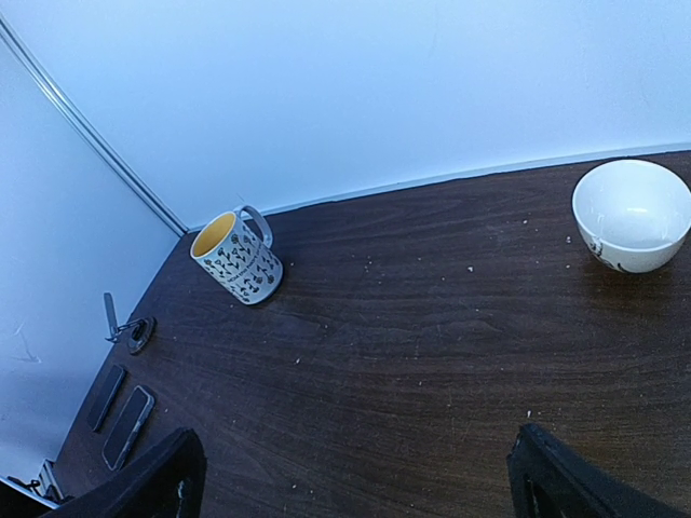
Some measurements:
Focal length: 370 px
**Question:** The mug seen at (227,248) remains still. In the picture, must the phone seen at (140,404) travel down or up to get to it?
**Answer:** up

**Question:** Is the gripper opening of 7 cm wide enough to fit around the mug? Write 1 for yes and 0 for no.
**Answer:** 0

